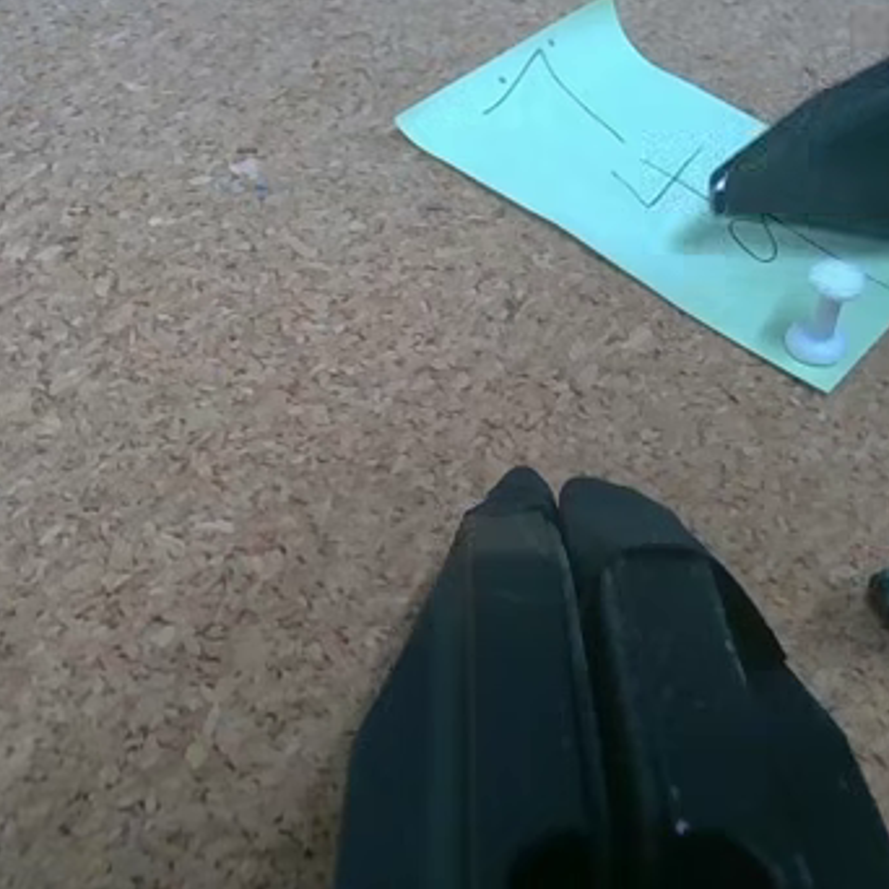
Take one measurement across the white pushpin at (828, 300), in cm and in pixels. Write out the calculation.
True size ≈ 1.4 cm
Endpoints: (808, 363), (842, 260)
Size in the image = √((842 - 808)² + (363 - 260)²) = 108 px
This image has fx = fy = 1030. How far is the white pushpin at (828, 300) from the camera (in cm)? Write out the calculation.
Distance from the camera = focal length × true size / size in the image = 1030 × 1.4 / 108 = 13.4 cm
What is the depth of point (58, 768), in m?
0.09
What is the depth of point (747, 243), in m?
0.15
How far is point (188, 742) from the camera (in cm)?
8.8
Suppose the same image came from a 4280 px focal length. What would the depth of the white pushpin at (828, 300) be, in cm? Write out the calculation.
Distance from the camera = focal length × true size / size in the image = 4280 × 1.4 / 108 = 55.5 cm
